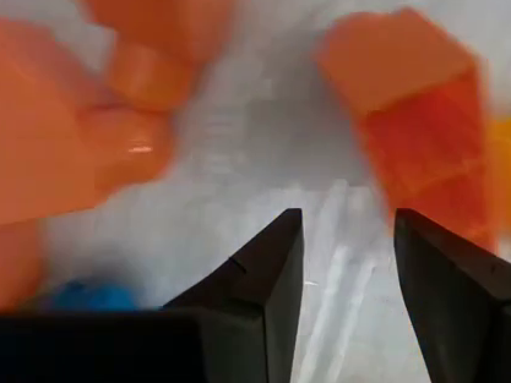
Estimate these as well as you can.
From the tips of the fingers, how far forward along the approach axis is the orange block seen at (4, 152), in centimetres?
2.3
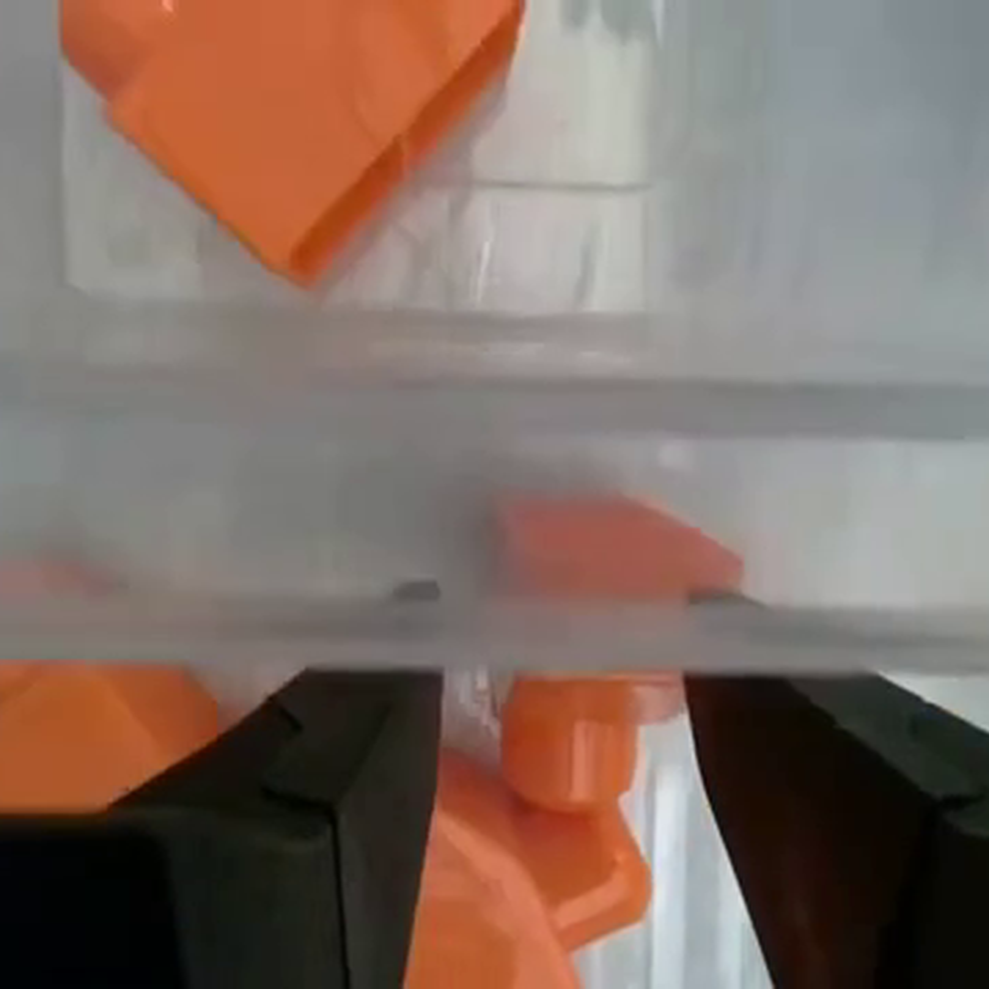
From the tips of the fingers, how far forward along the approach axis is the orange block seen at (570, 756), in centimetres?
3.9
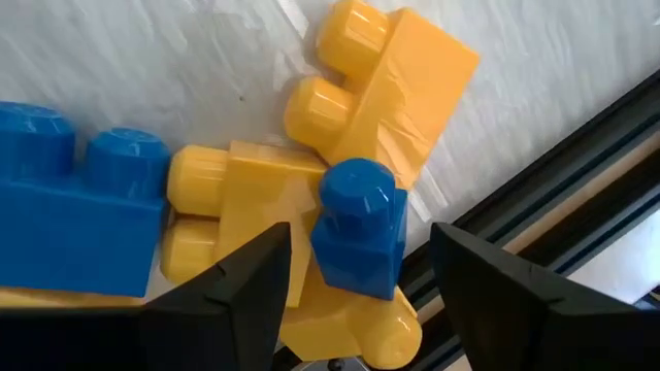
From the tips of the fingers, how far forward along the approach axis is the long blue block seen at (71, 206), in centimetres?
1.0
